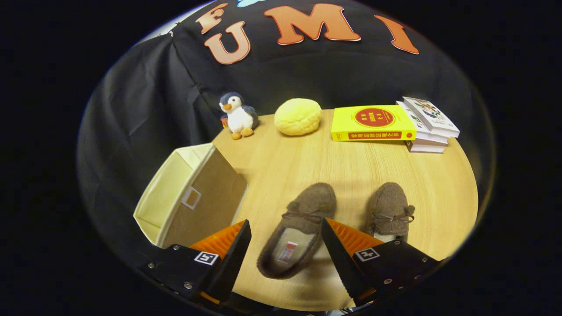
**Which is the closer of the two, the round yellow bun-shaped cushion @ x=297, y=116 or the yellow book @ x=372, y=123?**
the yellow book

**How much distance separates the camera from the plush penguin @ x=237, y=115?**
544 mm

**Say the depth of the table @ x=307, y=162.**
396 mm

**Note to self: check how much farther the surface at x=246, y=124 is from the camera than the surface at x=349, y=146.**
188 mm

